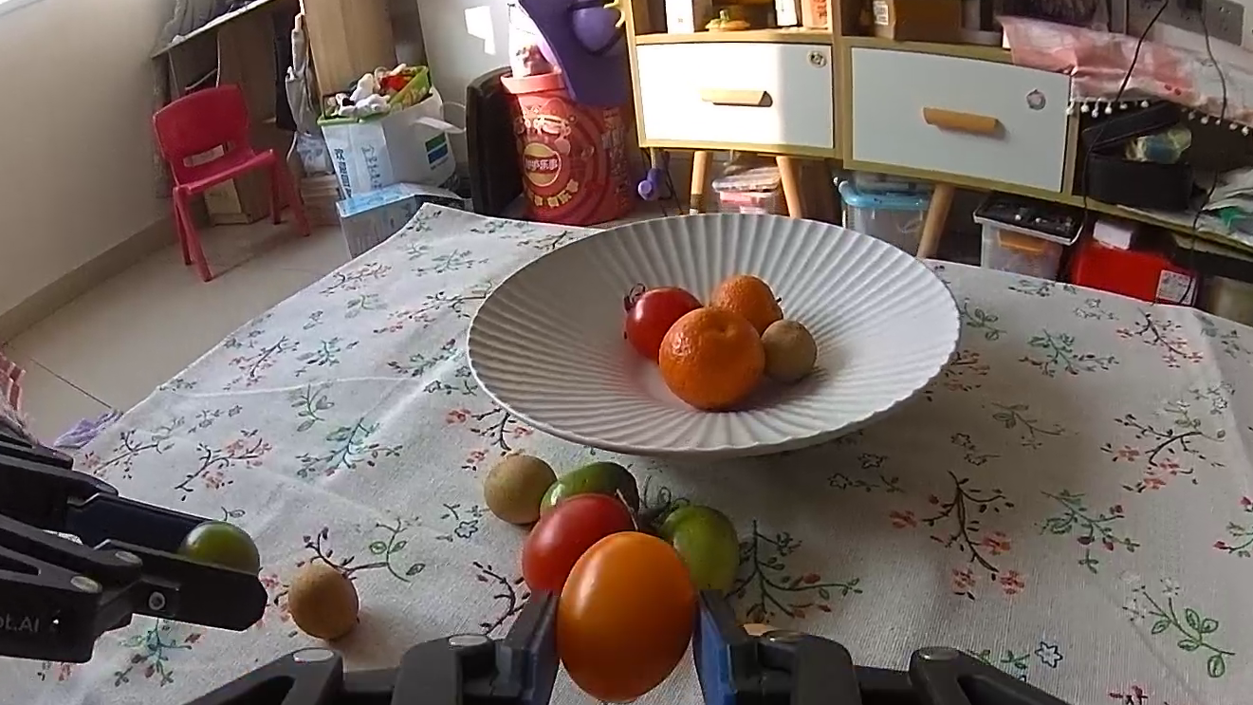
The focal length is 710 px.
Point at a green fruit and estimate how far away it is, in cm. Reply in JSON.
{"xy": [701, 534], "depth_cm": 21.7}
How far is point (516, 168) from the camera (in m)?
1.507
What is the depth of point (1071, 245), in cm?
99.3
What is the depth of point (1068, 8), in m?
0.906
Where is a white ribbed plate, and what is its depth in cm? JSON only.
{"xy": [547, 350], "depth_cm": 31.4}
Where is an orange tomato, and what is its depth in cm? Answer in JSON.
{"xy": [627, 611], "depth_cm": 13.1}
